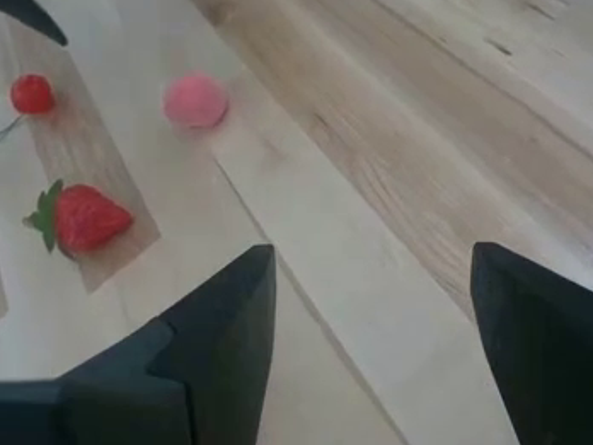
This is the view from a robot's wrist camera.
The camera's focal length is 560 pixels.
Prompt: To pick up the strawberry @ (79, 219), how wide is it across, in inches?
Response: 1.4 inches.

